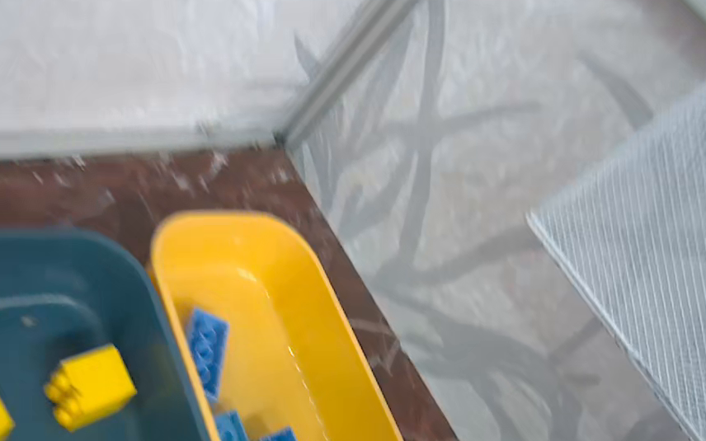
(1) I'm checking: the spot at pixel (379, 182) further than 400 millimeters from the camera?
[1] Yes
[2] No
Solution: 1
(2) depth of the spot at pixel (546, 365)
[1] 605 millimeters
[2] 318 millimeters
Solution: 1
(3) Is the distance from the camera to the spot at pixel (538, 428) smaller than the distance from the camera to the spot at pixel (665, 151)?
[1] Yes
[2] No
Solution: 2
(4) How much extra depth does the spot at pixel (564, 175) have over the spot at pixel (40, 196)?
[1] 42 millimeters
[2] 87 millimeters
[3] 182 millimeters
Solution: 3
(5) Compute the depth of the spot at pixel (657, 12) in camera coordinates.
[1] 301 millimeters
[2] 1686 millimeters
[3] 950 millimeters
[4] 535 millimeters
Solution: 4
